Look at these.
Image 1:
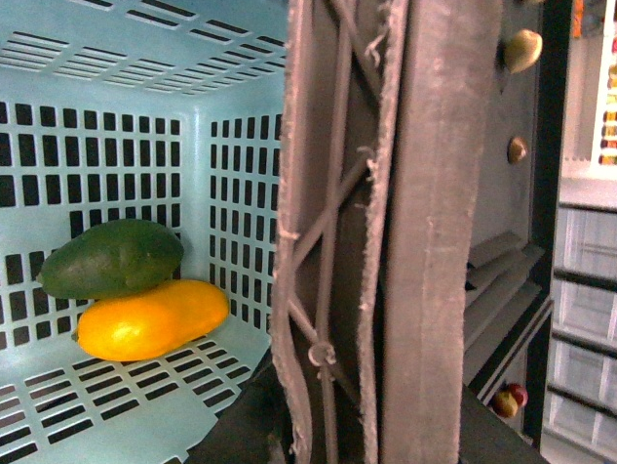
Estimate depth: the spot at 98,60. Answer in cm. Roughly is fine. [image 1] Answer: About 23 centimetres
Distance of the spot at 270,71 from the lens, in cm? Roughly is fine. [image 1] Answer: About 25 centimetres
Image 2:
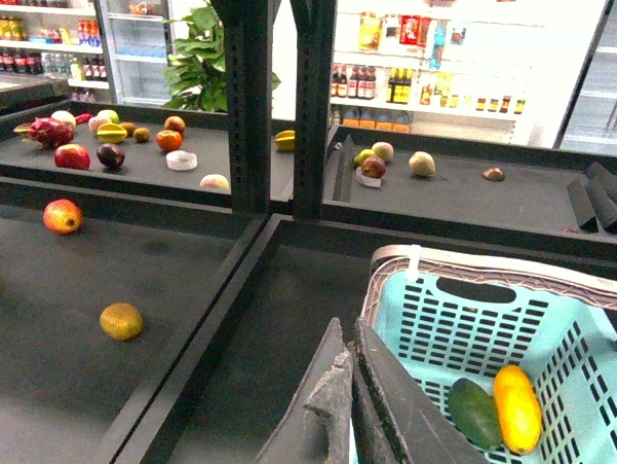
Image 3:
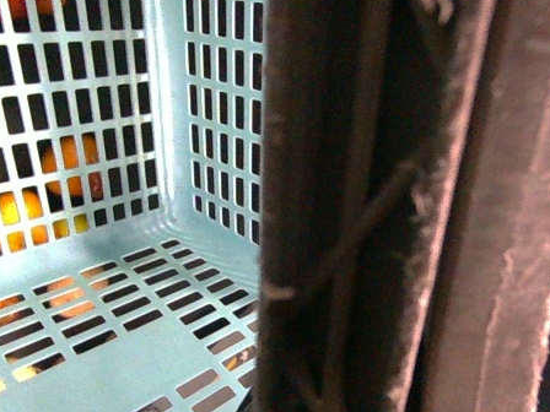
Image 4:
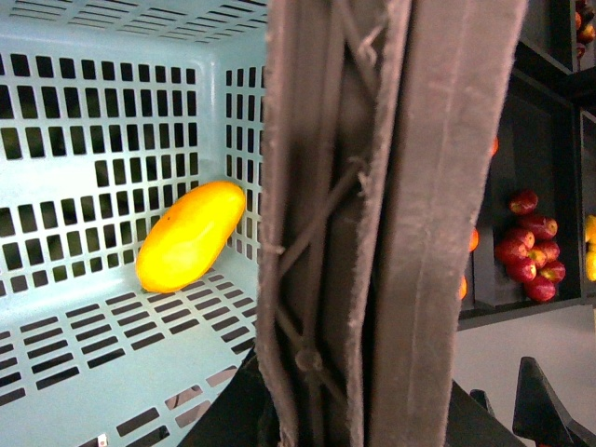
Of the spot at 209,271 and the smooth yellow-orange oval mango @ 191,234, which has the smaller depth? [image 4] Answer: The smooth yellow-orange oval mango @ 191,234
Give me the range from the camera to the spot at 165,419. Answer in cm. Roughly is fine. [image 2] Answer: About 48 centimetres
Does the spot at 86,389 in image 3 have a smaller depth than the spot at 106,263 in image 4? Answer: Yes
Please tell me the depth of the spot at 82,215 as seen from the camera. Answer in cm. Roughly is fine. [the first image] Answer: About 28 centimetres
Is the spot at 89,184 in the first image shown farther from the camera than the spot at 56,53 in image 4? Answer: Yes
